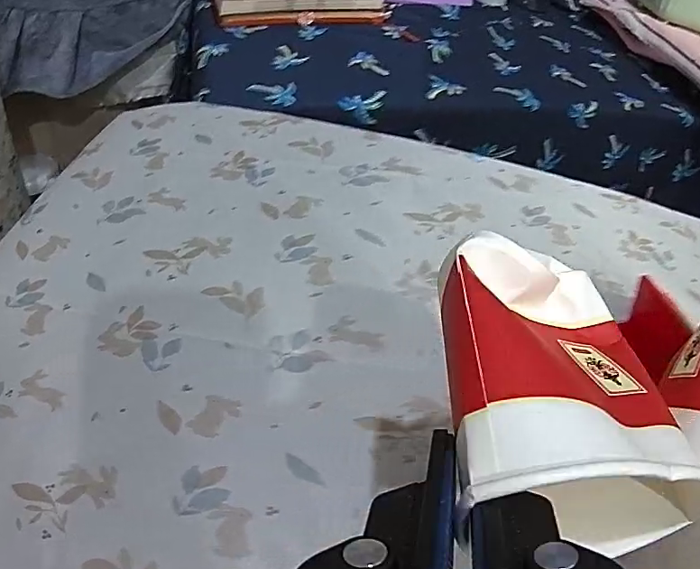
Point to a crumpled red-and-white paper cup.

<551, 401>

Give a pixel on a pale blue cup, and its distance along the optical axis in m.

I can't see the pale blue cup here.

